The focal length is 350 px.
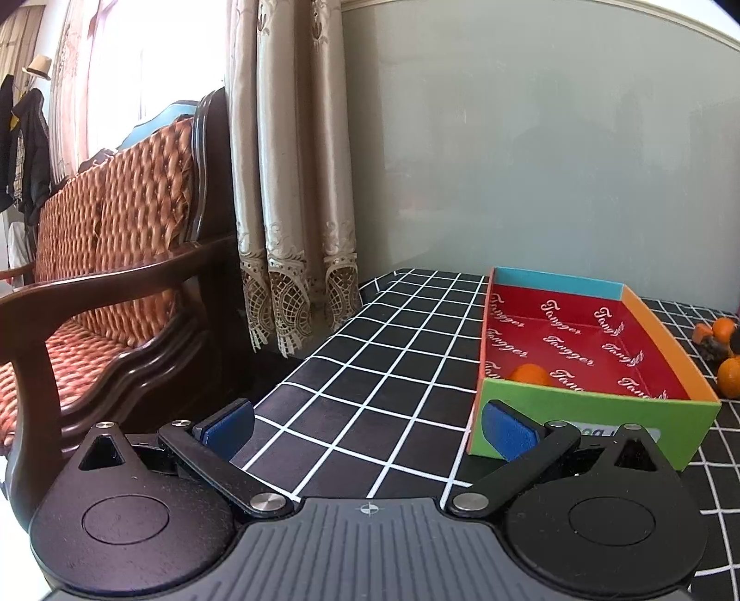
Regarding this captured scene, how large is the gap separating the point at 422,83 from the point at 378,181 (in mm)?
207

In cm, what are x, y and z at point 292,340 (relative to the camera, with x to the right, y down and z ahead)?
(-13.5, 3.9, 59.2)

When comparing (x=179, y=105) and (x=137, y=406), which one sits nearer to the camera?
(x=137, y=406)

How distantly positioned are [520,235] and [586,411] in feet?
1.48

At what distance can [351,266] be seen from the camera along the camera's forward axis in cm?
61.5

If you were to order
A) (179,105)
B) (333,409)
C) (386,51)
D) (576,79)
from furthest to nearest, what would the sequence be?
(179,105) → (386,51) → (576,79) → (333,409)

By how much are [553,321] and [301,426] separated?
30.7 centimetres

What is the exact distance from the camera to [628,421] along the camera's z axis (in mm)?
148

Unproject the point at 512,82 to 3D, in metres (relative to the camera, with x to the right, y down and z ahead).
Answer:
(0.239, -0.395, 0.442)

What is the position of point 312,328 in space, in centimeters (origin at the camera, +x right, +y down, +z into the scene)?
(-10.4, 1.8, 62.1)

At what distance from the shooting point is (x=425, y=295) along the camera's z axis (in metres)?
0.47

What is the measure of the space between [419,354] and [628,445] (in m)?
0.25

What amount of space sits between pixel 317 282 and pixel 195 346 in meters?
0.27

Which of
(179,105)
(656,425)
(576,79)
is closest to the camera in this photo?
(656,425)

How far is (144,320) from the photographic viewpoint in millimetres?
666

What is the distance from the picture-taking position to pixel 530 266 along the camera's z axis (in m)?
0.55

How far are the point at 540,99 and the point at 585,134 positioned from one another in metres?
0.09

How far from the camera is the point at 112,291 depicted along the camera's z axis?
389mm

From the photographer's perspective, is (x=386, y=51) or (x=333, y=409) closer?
(x=333, y=409)

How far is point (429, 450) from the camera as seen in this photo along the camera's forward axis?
0.678 feet

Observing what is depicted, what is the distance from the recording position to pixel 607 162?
42.7cm

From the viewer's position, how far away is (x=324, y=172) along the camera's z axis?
546mm

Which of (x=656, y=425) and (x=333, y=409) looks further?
(x=333, y=409)
